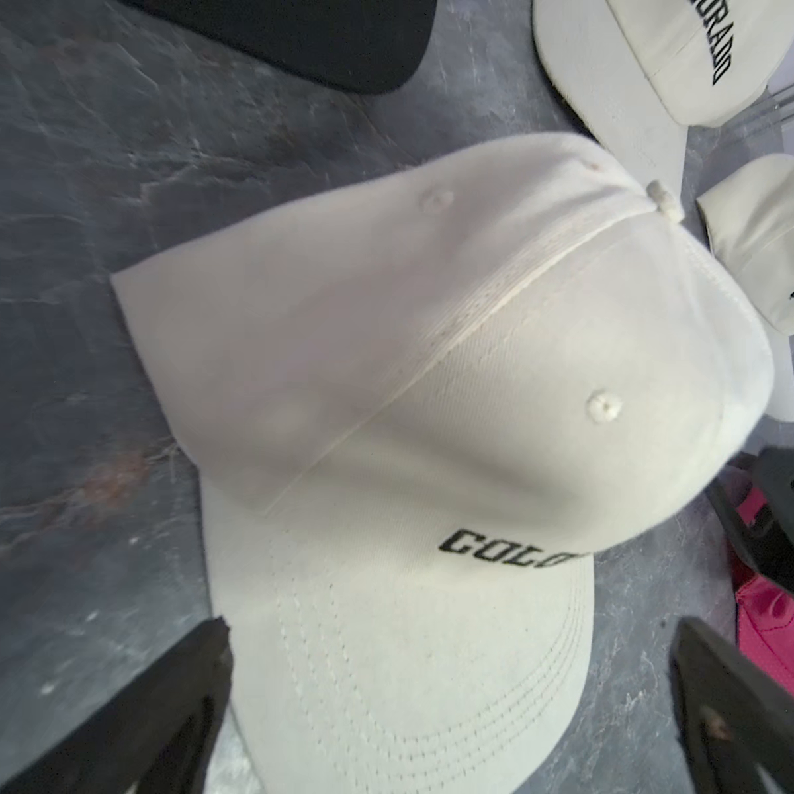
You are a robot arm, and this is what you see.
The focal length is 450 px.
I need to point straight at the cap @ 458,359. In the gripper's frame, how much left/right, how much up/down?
Right by 0.004 m and up by 0.049 m
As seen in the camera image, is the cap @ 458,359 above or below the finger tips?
Above
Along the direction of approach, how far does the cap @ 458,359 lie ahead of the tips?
0.029 m
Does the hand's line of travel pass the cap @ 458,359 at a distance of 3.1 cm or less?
No
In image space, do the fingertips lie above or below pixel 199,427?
Below
